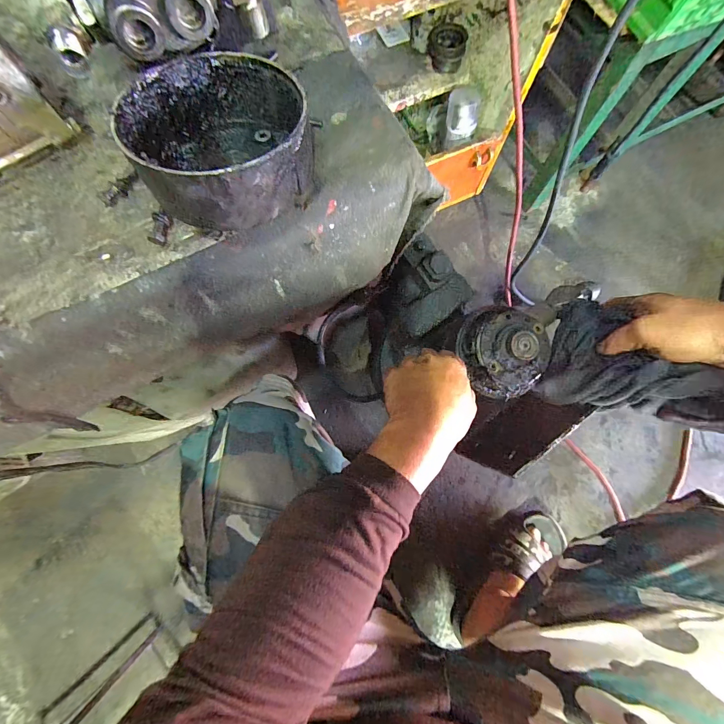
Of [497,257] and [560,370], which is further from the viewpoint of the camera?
[497,257]

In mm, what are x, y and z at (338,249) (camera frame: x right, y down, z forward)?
(-19, -92, 274)

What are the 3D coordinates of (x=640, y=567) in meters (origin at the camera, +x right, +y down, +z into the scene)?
(0.271, 0.200, 0.334)

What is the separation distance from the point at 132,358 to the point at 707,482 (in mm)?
1027

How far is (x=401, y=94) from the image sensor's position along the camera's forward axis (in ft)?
2.311

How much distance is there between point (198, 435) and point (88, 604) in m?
0.669

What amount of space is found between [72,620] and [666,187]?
1.695 m

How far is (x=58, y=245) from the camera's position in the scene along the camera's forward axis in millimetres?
239

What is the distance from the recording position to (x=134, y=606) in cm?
68.7

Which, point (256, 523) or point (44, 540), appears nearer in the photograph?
point (256, 523)

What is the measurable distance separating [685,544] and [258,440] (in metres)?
0.415

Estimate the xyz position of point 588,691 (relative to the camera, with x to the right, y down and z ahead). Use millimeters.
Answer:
(198, 287, 301)

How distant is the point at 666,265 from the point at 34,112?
1123 millimetres

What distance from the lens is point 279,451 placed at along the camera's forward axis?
310 millimetres

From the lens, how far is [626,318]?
359mm

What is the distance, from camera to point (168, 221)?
0.236m

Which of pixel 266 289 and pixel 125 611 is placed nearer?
pixel 266 289

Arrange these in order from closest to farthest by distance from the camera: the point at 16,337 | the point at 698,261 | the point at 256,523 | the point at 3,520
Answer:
1. the point at 16,337
2. the point at 256,523
3. the point at 3,520
4. the point at 698,261

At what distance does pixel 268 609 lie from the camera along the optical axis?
0.230 metres

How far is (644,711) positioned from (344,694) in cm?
24.6

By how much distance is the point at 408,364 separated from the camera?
1.178 feet

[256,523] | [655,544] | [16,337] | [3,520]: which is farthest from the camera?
[3,520]

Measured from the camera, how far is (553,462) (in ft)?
2.315
